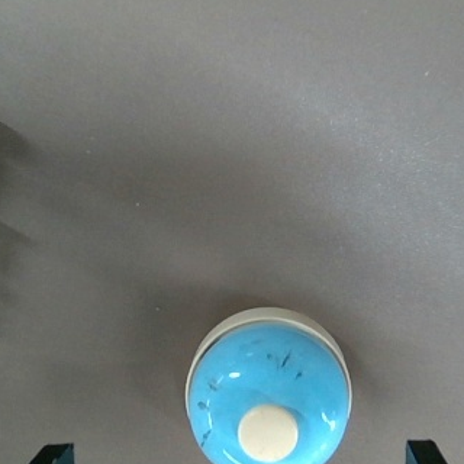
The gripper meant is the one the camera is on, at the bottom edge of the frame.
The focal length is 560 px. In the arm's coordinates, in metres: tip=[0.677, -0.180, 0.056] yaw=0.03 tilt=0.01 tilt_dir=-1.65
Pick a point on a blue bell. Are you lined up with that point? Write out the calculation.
Blue bell: at (270, 398)
Going straight down, the gripper lands at: (243, 421)
Error right in the picture ≈ 0.008 m
Error up in the picture ≈ 0.007 m
Picture right, in the arm's axes = (cos(yaw), sin(yaw)) = (cos(0.03), sin(0.03)) = (1.000, 0.030)
Picture up, in the arm's axes = (-sin(yaw), cos(yaw)) = (-0.030, 1.000)
Move = error right × picture right + error up × picture up = 0.008 × (1.000, 0.030) + 0.007 × (-0.030, 1.000) = (0.008, 0.007) m
Goal = tip + move = (0.677, -0.180) + (0.008, 0.007) = (0.685, -0.173) m
Distance to move = √(0.008² + 0.007²) = 0.011 m
Lined up (within 0.02 m)? 0.011 < 0.02, so yes
